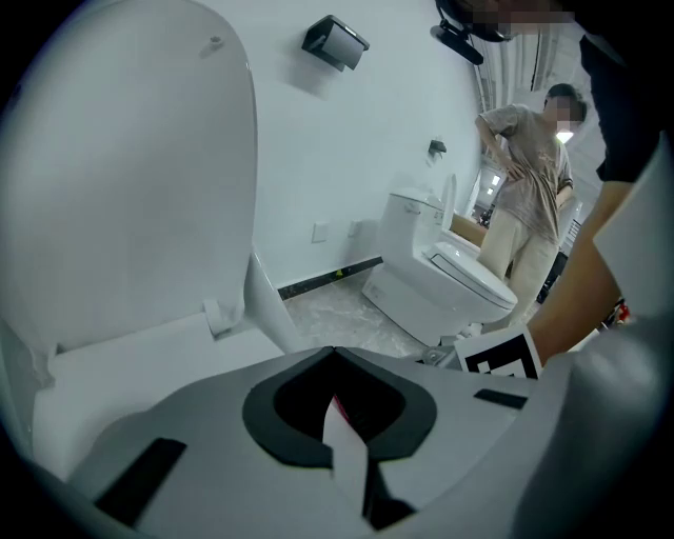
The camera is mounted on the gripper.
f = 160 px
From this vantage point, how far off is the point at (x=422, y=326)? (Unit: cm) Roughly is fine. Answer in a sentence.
The point at (x=422, y=326) lies at roughly 73 cm from the camera.
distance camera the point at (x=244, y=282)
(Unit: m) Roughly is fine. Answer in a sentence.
The distance from the camera to the point at (x=244, y=282) is 0.18 m.
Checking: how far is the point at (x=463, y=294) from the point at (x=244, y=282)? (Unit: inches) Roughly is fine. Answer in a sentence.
The actual distance between the point at (x=463, y=294) and the point at (x=244, y=282) is close to 28 in.
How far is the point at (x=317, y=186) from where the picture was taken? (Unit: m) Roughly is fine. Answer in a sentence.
The z-distance from the camera to the point at (x=317, y=186) is 0.59 m.
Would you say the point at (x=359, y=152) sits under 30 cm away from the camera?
Nope
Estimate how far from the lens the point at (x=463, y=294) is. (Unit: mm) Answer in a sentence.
In this image, the depth of the point at (x=463, y=294) is roughly 530 mm.
